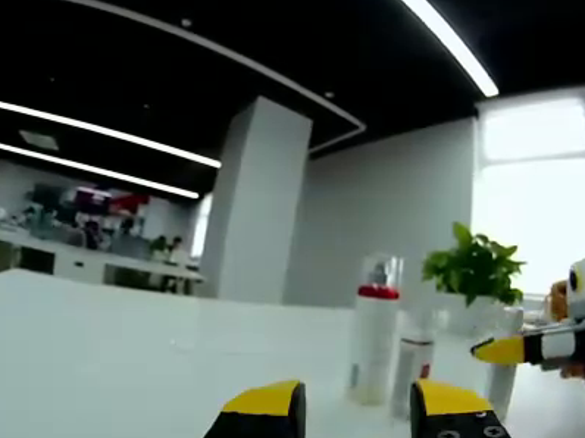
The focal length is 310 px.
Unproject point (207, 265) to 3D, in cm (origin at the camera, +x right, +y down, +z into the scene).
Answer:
(-82.4, 43.1, 291.2)

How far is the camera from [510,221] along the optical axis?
1.923 m

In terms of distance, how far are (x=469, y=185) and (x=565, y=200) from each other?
827 millimetres

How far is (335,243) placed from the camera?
10.863ft

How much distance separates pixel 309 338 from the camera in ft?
1.970

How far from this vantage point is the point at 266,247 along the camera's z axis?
2988mm

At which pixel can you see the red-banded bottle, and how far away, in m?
(374, 327), 0.299 m

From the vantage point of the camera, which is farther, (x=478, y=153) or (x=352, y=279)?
(x=352, y=279)

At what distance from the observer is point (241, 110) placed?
10.867 feet

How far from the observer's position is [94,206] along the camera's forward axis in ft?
12.853

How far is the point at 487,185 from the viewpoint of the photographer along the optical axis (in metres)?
2.144

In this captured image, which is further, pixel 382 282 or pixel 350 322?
pixel 350 322

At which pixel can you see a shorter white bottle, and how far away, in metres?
[410, 369], 0.250 metres

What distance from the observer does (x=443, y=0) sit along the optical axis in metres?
1.592

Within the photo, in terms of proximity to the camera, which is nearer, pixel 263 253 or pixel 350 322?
pixel 350 322

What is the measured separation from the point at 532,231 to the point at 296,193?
2.267m

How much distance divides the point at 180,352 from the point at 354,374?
242 millimetres

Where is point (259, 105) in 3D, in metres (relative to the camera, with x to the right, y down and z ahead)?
(-0.370, -1.164, 3.056)

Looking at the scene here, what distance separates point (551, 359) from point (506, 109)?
2.739m

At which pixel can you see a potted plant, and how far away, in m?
[472,266], 0.872 m
